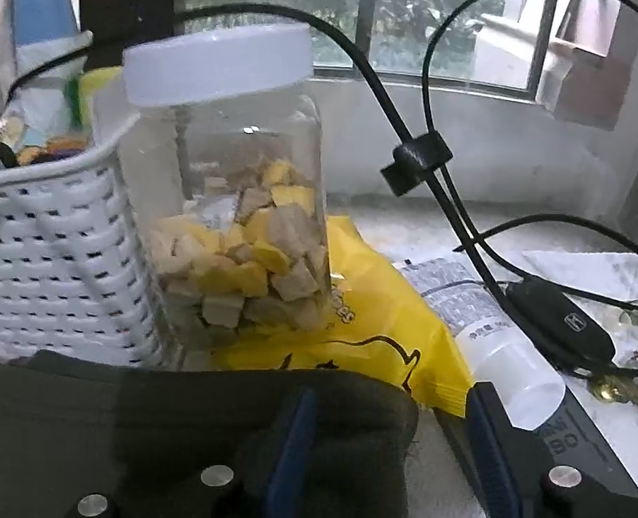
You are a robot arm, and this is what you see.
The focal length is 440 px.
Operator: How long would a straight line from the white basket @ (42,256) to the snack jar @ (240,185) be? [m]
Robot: Roughly 0.081m.
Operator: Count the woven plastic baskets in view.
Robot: There is one woven plastic basket.
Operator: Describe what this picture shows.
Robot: A cluttered surface near a window holds a clear jar of tan and yellow chunks with a white lid, a white woven basket, a yellow bag, a white bottle and black cables, with dark fabric and gripper jaws in the foreground.
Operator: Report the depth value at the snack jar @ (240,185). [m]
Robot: Roughly 0.134m.
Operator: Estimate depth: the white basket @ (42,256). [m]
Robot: Roughly 0.138m.
